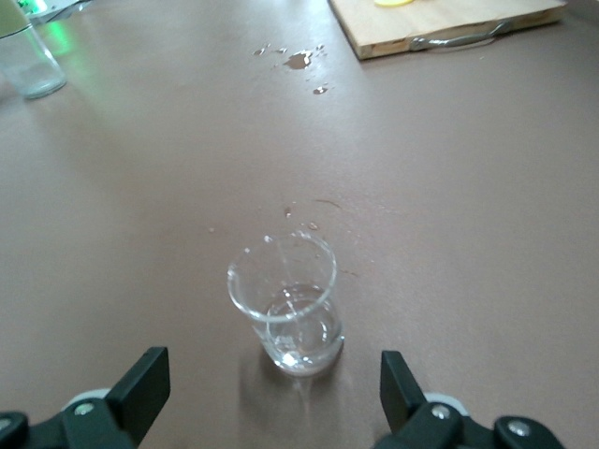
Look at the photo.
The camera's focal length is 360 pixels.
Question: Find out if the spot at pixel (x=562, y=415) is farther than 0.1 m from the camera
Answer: yes

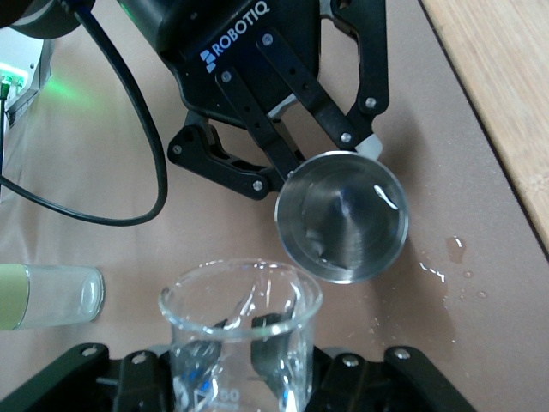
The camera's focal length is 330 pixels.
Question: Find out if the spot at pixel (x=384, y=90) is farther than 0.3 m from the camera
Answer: no

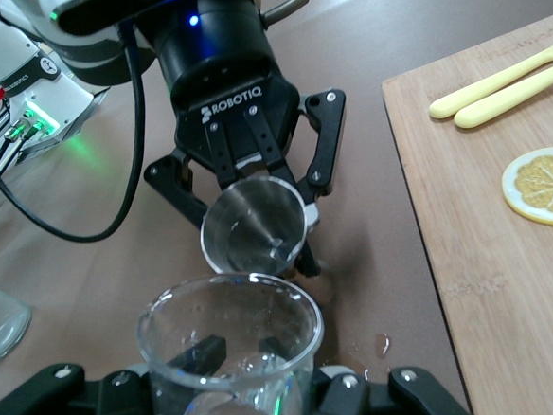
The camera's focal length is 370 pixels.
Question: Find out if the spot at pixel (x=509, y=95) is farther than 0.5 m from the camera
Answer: no

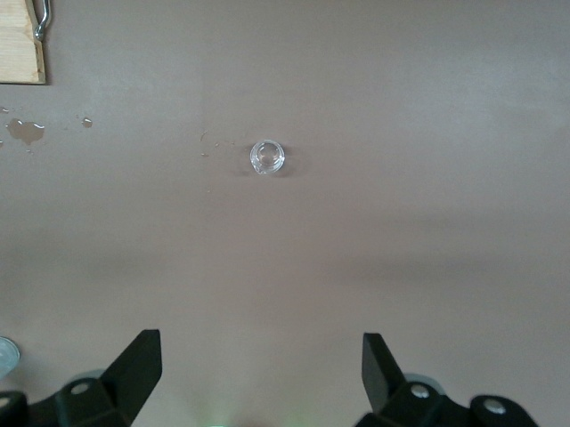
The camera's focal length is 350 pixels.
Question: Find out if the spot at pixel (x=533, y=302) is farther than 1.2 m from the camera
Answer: no

